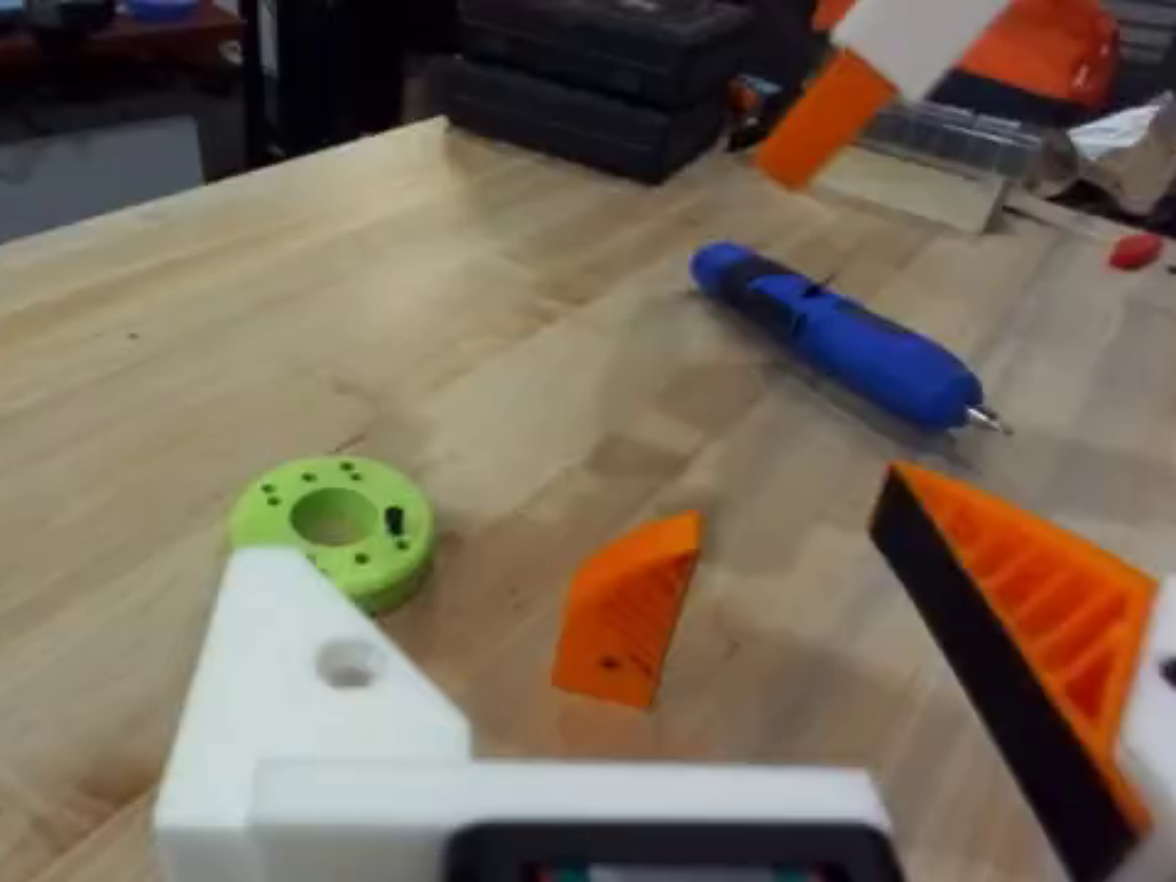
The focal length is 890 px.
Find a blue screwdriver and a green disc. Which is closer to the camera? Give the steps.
Blue screwdriver: at (900, 371), depth ≈ 50.2 cm
Green disc: at (334, 505), depth ≈ 40.7 cm
Compare the depths: 40.7 < 50.2
Closer to the camera: green disc
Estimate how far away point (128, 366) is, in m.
0.501
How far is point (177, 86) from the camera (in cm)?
155.6
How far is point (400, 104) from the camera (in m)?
2.533
